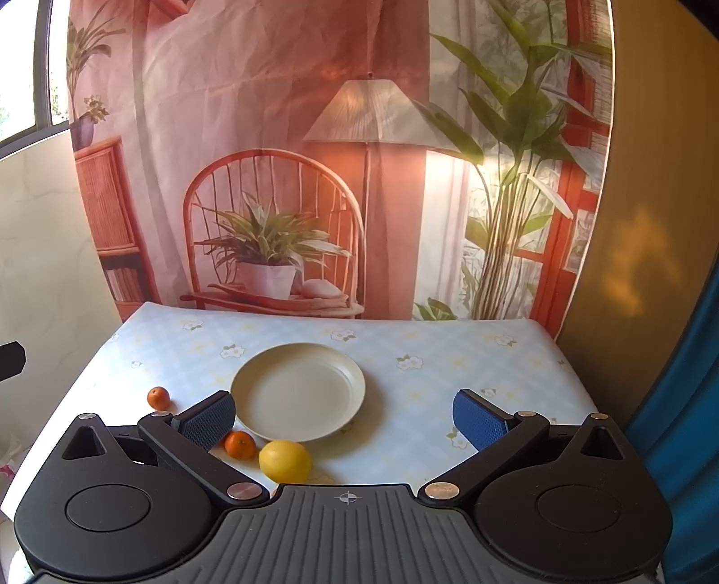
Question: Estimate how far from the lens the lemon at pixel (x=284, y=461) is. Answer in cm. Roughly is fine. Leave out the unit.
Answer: 35

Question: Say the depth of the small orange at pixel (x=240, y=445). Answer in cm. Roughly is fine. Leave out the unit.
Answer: 38

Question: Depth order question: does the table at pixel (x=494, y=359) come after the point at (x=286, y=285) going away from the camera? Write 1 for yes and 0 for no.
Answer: 0

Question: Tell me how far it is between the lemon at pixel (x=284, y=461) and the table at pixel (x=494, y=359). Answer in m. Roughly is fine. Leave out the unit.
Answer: 0.39

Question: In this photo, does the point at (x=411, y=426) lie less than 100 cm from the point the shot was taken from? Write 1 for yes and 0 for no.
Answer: 1

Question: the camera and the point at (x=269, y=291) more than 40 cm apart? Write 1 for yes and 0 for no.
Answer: 1

